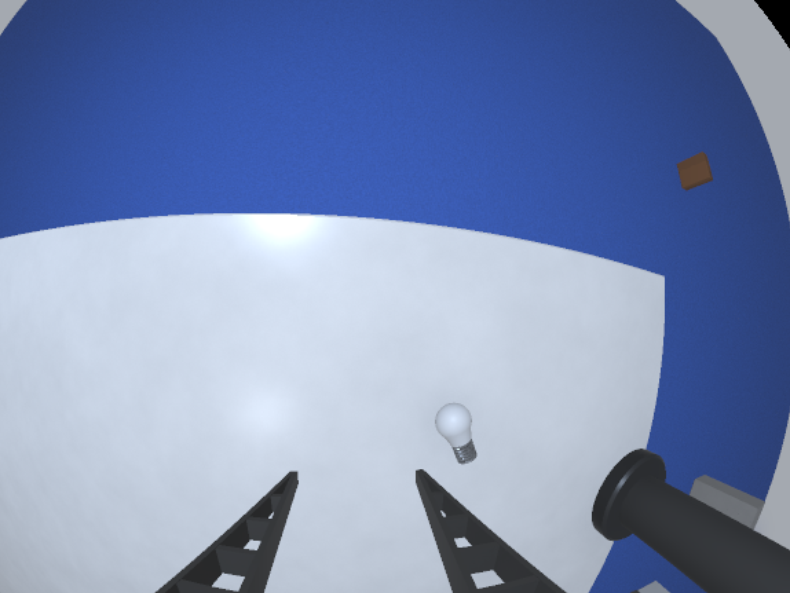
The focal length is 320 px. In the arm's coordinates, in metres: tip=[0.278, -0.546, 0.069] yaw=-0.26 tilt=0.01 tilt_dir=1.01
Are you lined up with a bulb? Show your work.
Bulb: at (457, 431)
Spot straight below the gripper: (355, 418)
Gap right in the picture ≈ 0.059 m
Gap up in the picture ≈ -0.004 m
Picture right, in the arm's axes = (cos(yaw), sin(yaw)) = (cos(-0.26), sin(-0.26)) = (0.966, -0.257)
Picture up, in the arm's axes = (-sin(yaw), cos(yaw)) = (0.257, 0.966)
Move = gap right × picture right + gap up × picture up = 0.059 × (0.966, -0.257) + (-0.004) × (0.257, 0.966) = (0.056, -0.019) m
Goal = tip + move = (0.278, -0.546) + (0.056, -0.019) = (0.334, -0.565) m
Distance to move = √(0.056² + (-0.019)²) = 0.059 m
Lined up (within 0.02 m)? 0.059 ≥ 0.02, so no
